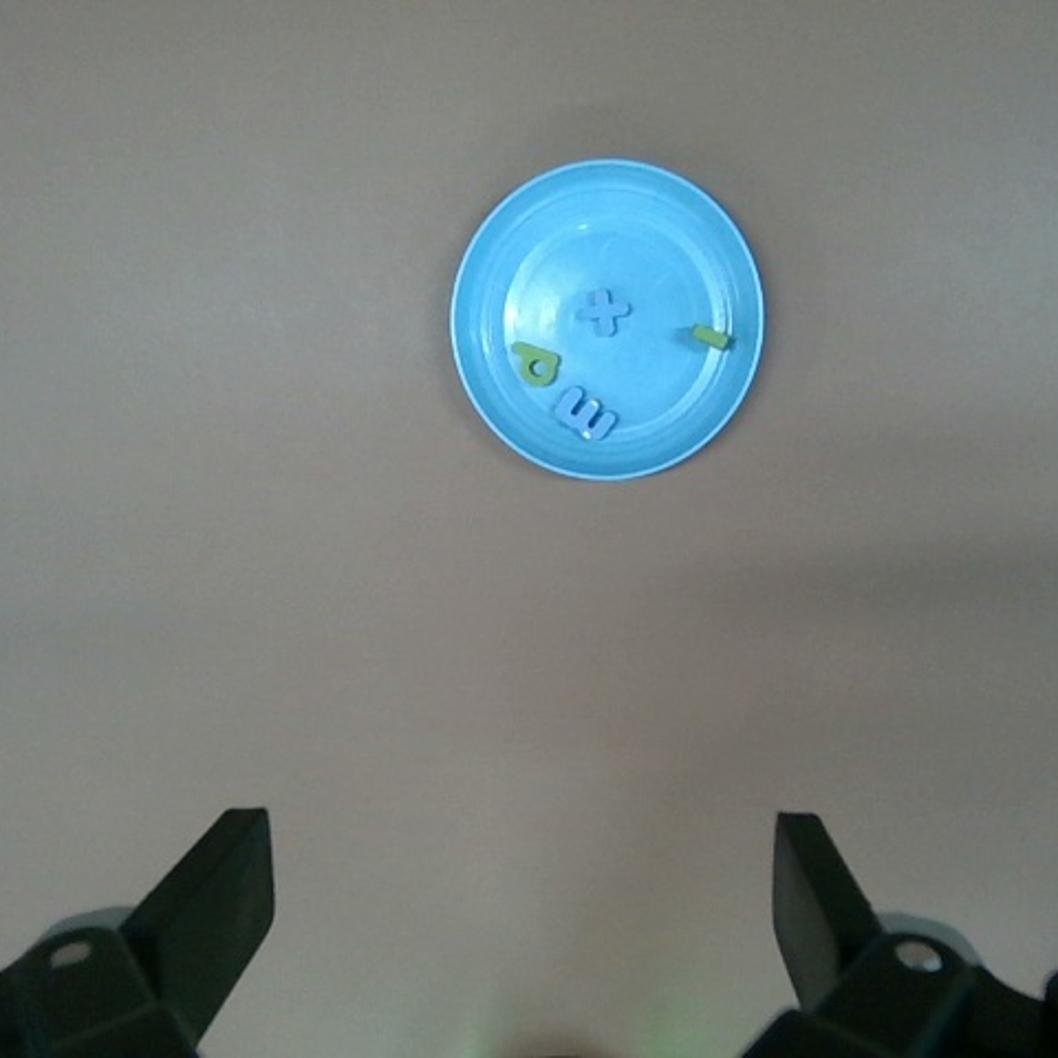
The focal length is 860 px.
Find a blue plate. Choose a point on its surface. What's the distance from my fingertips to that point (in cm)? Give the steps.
Where the fingertips would meet: pixel (522, 861), depth ≈ 16.4 cm
Blue plate: pixel (503, 243), depth ≈ 55.1 cm
Ahead = object depth − fingertip depth = 55.1 − 16.4 = 38.7 cm
Right of the fingertips ≈ -3.6 cm
Down from the fingertips ≈ -25.3 cm
Straight-line distance = √(ahead² + right² + down²) = √(38.7² + (-3.6)² + (-25.3)²) = 46.4 cm
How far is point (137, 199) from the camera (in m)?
0.567
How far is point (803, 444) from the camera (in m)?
0.578
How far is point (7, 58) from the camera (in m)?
0.553
